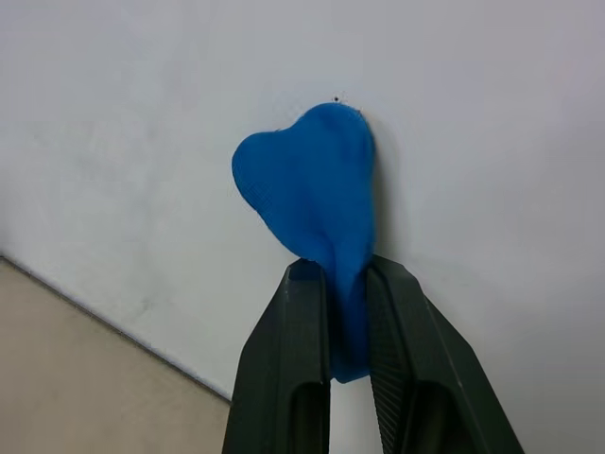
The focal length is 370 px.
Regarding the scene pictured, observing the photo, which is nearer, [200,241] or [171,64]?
[171,64]

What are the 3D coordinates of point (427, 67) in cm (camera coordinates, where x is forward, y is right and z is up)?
(8.3, 2.9, 3.5)

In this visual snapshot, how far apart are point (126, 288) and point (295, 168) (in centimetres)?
10.5

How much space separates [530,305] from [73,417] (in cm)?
18.0

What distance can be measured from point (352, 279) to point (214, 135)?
0.059 metres

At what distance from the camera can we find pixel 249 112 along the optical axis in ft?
0.340

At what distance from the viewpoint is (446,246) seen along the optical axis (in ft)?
0.315

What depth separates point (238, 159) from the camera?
95 mm

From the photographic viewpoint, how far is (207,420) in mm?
164

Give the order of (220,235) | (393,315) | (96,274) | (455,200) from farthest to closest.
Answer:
(96,274), (220,235), (455,200), (393,315)

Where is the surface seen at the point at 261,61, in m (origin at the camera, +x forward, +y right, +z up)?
(0.096, -0.009, 0.043)

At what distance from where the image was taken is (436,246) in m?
0.097

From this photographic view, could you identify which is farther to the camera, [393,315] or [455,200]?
[455,200]

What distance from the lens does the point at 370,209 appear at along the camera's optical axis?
86mm

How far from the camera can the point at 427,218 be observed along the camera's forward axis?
0.312ft

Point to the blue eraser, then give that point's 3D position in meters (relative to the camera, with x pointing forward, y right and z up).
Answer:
(318,203), at (0.090, 0.005, 0.005)

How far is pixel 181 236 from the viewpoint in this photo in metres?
0.131
